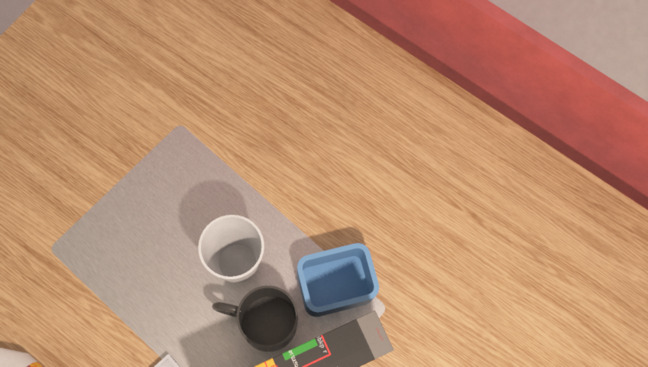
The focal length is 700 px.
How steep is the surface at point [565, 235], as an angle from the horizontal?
Around 0°
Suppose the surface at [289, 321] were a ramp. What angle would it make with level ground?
Around 0°
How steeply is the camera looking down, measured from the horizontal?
Around 73°
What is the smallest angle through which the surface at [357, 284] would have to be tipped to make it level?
Around 0°
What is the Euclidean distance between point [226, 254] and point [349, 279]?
Around 17.4 centimetres
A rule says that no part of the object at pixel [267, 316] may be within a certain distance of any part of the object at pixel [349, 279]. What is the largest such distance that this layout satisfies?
Around 1.4 centimetres
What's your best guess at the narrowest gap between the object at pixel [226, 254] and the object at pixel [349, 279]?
Around 4.9 centimetres
